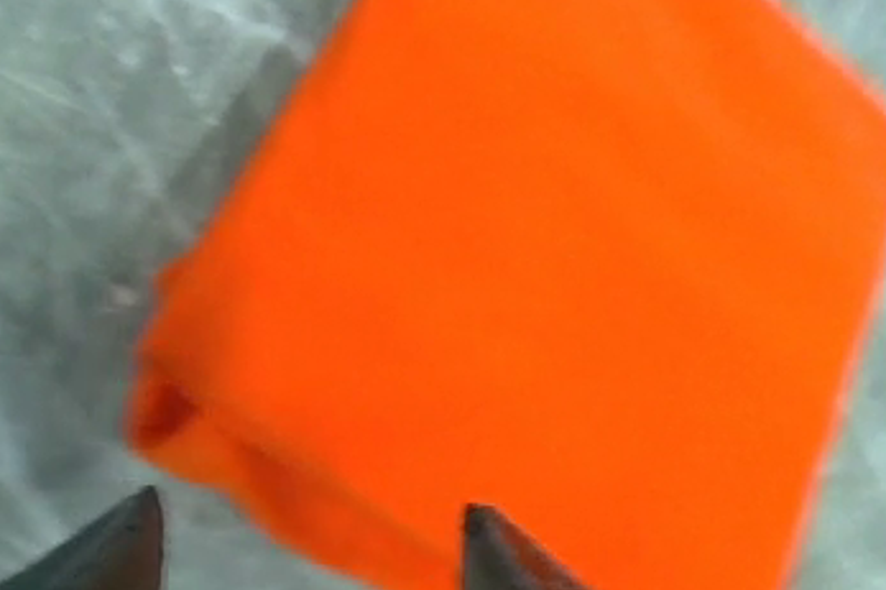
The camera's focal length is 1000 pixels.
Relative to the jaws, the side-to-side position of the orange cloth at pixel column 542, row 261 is 6.1 cm to the right.
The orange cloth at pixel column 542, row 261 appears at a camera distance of 29.4 cm.
